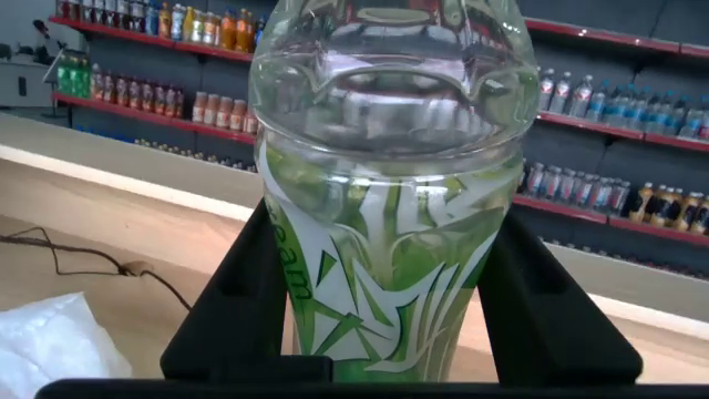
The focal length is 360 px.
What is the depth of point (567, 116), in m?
1.726
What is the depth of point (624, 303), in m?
0.373
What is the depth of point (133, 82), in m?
1.895
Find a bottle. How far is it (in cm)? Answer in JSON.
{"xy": [562, 89], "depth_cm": 175.3}
